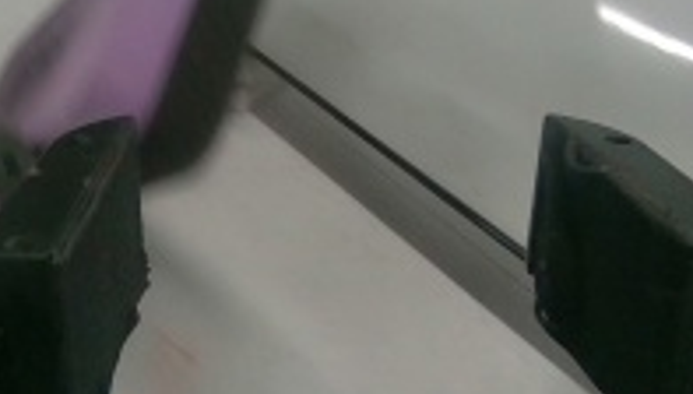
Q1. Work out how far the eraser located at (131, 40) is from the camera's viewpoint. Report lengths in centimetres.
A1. 13.4 centimetres

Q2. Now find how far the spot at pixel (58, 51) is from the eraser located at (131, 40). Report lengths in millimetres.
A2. 24 millimetres

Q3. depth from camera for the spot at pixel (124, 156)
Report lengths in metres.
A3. 0.089 metres

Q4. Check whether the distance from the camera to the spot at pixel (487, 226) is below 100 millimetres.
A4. no

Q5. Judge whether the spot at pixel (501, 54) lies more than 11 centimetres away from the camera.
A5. yes

